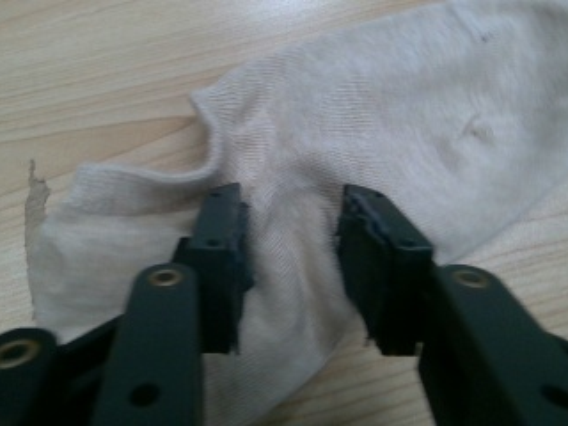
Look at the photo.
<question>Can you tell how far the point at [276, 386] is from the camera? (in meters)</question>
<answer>Estimated at 0.085 m.</answer>
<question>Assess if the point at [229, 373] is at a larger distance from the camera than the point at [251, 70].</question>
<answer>no</answer>
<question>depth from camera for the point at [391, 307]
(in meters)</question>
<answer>Roughly 0.076 m from the viewpoint.</answer>
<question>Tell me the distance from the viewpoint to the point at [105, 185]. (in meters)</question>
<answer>About 0.091 m.</answer>
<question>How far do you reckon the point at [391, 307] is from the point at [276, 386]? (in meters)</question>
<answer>approx 0.031 m</answer>
